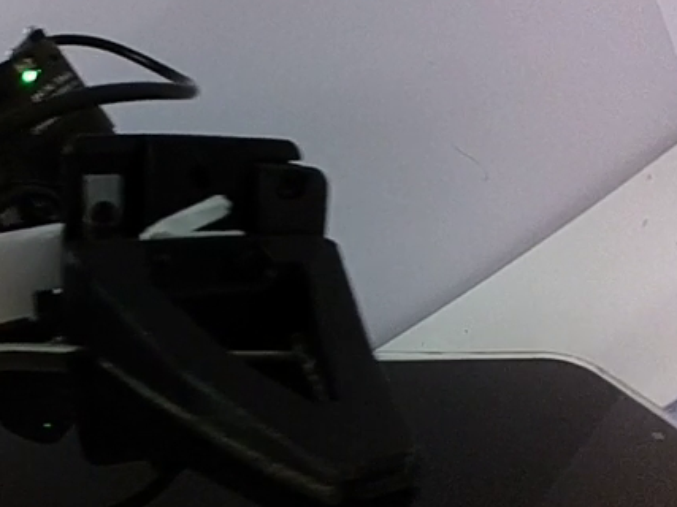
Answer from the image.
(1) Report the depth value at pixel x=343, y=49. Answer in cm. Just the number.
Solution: 56.4
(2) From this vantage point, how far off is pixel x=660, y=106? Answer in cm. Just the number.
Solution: 65.9
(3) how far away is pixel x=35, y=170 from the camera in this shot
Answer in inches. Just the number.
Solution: 6.6
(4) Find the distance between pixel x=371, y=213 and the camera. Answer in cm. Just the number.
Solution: 63.7
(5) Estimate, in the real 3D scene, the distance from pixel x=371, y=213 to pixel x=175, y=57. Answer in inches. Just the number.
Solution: 11.1
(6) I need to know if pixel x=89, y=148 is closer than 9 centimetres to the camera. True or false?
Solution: false
